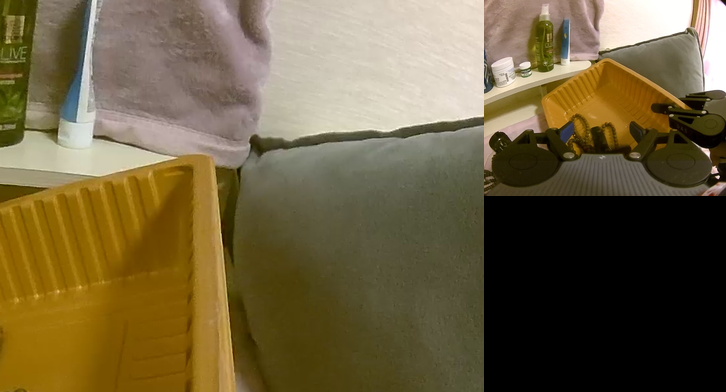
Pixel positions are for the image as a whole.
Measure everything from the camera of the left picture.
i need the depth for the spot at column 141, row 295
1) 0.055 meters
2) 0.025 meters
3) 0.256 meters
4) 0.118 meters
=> 3)
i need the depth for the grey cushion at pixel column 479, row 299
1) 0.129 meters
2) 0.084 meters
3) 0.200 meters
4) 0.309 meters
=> 3)
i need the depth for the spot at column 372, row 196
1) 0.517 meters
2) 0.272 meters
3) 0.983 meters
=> 2)
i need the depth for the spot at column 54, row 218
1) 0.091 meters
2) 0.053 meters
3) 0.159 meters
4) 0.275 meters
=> 4)
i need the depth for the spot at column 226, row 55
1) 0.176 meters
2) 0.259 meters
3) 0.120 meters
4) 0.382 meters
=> 4)
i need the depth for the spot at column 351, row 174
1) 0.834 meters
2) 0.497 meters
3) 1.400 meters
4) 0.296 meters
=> 4)
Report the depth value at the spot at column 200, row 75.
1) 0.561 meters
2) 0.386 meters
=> 2)
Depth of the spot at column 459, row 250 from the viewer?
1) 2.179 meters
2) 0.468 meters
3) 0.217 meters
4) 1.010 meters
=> 3)
